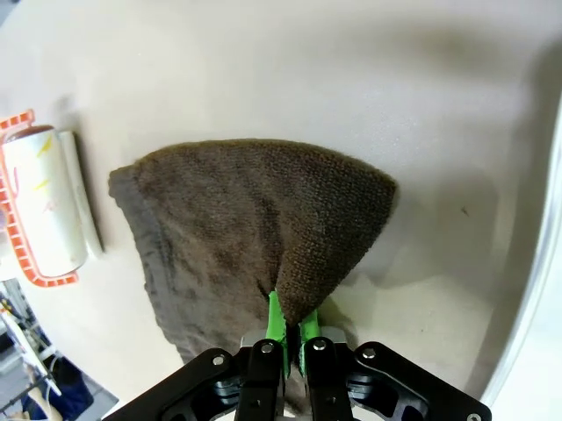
Can I get the width of the cloth at 234,219, in cm? Answer: That'd be about 8.3 cm.
Camera distance of the cloth at 234,219, in cm? Answer: Roughly 15.3 cm from the viewpoint.
